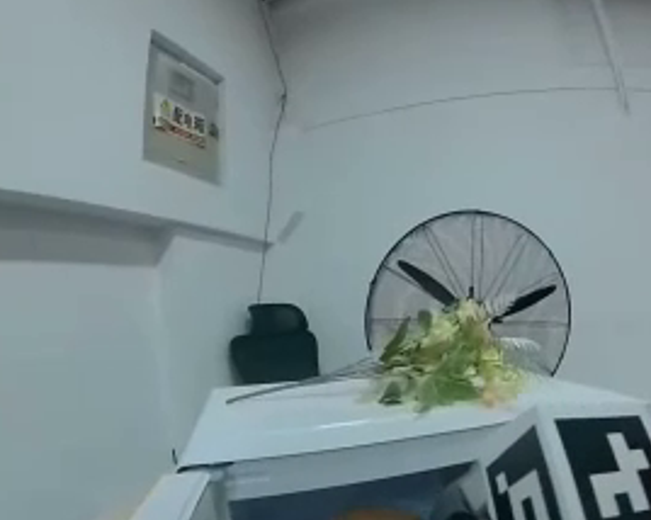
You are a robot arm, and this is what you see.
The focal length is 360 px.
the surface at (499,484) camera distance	0.5ft.
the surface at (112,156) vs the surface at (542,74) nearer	The surface at (112,156).
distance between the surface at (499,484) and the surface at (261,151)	6.8ft.
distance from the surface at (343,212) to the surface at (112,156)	3.8ft.
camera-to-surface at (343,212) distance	6.5ft.
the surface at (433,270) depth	4.2ft.
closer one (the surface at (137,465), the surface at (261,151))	The surface at (137,465).
